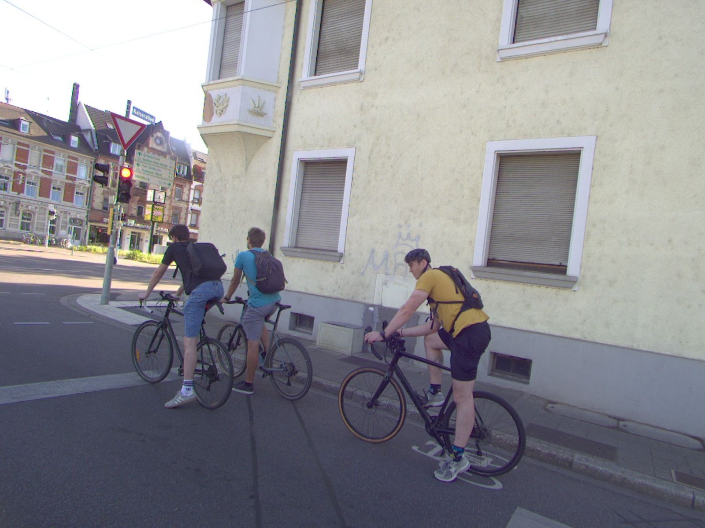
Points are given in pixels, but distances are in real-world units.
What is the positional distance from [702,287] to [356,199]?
5.32 m

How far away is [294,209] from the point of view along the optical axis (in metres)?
8.96

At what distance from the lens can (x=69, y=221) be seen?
178ft

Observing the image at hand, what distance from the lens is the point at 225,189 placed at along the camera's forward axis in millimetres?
10119

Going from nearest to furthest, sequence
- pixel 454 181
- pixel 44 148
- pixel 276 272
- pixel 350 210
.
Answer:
pixel 276 272 < pixel 454 181 < pixel 350 210 < pixel 44 148

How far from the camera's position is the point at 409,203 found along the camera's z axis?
749 cm

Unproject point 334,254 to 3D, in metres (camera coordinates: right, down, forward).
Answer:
(-0.33, -0.18, 8.15)

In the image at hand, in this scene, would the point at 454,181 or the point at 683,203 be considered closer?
the point at 683,203

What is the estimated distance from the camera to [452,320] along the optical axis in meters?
3.59

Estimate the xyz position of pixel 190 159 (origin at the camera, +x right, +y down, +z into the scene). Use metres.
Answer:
(-24.96, -15.45, 68.69)

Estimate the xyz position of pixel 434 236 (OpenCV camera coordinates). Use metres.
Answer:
(1.36, -0.44, 7.20)

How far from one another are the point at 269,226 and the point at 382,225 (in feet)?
9.07

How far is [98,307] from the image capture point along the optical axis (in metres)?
10.0

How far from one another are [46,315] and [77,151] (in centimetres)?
5522

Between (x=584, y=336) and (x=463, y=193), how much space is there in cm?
272

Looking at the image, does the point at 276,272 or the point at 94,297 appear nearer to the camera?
the point at 276,272

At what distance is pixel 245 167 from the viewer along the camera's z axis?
32.1 feet

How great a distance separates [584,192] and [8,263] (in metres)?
20.8

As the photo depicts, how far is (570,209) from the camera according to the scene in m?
6.22

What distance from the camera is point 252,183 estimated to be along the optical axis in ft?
31.6

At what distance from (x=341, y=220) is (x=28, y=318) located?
5.77 m

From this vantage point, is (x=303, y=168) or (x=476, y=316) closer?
(x=476, y=316)

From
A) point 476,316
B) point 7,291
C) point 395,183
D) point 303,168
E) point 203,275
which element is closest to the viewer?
point 476,316
